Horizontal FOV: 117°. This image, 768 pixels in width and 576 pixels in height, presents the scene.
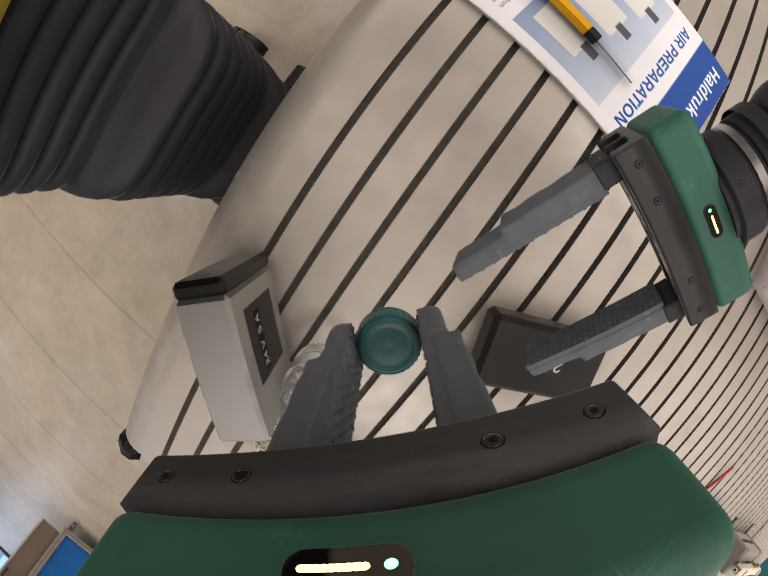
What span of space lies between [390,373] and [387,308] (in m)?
0.03

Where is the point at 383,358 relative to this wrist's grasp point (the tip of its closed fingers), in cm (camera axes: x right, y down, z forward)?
(-0.3, 0.9, -1.0)

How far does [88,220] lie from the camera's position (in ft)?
3.81

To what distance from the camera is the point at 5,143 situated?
7.68 inches

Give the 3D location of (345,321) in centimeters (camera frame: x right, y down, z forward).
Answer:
(-3.5, 3.1, 34.3)

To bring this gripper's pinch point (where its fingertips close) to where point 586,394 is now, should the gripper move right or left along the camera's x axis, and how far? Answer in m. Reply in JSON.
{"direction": "right", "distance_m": 0.039}

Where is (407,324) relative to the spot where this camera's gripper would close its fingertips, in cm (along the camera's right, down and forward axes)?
(0.8, -0.8, -1.4)

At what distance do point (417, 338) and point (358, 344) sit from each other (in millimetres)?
27

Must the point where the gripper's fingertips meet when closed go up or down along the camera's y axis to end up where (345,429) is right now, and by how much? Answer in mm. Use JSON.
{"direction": "down", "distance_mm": 24}

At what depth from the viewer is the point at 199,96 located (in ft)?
1.18

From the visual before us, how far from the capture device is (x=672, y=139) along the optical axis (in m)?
0.13

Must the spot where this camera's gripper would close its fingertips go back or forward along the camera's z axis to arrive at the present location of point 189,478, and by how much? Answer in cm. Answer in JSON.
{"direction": "back", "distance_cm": 11.7}

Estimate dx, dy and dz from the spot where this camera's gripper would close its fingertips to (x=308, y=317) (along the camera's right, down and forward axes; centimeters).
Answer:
(-7.2, 0.3, 15.8)

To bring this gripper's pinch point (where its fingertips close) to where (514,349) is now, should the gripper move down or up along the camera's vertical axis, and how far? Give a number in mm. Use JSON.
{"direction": "down", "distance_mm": 30}

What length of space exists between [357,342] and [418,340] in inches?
1.11

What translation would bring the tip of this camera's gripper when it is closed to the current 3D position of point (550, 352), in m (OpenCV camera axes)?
(0.104, 0.017, 0.038)

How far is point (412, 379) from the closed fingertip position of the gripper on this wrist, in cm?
18.8

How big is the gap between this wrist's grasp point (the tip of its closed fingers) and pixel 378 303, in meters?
0.16

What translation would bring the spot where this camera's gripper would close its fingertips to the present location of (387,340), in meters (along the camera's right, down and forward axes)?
(-0.001, 0.000, -0.012)

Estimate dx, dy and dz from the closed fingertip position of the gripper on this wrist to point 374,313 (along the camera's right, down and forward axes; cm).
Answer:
(-0.7, -1.2, -0.7)
